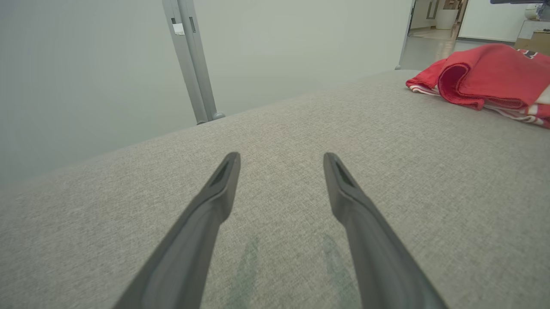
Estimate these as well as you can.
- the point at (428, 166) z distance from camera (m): 0.182
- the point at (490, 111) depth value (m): 0.271
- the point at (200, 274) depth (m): 0.063
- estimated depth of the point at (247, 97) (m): 0.690
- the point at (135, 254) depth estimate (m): 0.129
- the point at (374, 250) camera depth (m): 0.064
